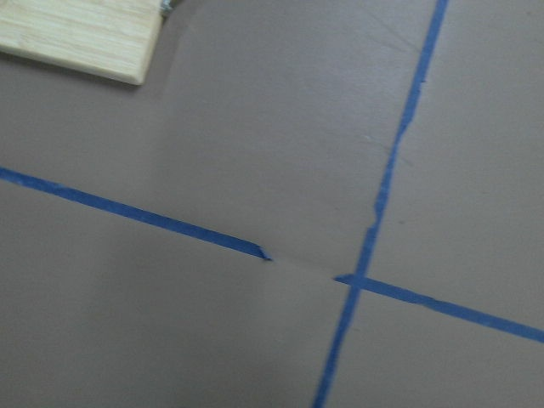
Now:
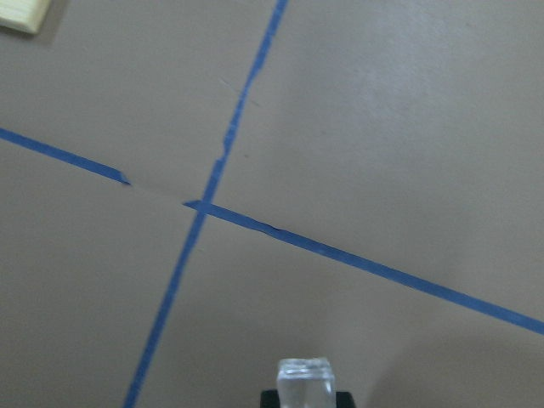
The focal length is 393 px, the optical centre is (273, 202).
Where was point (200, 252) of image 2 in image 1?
[357, 331]
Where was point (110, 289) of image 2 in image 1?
[262, 376]
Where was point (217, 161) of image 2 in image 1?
[368, 229]
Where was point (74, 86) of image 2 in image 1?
[194, 145]
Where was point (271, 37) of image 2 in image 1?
[419, 85]
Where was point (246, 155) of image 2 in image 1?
[400, 222]
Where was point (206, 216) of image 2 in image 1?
[361, 291]
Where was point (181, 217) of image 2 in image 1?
[332, 293]
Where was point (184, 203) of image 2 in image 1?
[334, 278]
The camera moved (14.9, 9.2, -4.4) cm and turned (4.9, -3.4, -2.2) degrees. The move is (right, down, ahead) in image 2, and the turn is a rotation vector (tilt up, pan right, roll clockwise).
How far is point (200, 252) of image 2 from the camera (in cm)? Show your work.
Match in image 1: (357, 331)
Lens distortion: small
Corrected for the turn = (357, 331) rotated by (-4.9, 3.4, 2.2) degrees = (379, 375)
Disparity in x = 379 − 200 = 179 px
Pixels from centre = 379 − 273 = 106 px
Depth = (focal length × move right − pixels from centre × move ahead) / disparity = (393 × 14.9 − 106 × (-4.4)) / 179 = (5855.7 − (-466.4)) / 179 = 6322.1 / 179 = 35.3 cm
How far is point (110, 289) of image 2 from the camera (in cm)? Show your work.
Match in image 1: (262, 376)
Lens distortion: small
Corrected for the turn = (262, 376) rotated by (-4.9, 3.4, 2.2) degrees = (278, 418)
Disparity in x = 278 − 110 = 168 px
Pixels from centre = 278 − 273 = 5 px
Depth = (focal length × move right − pixels from centre × move ahead) / disparity = (393 × 14.9 − 5 × (-4.4)) / 168 = (5855.7 − (-22)) / 168 = 5877.7 / 168 = 35.0 cm
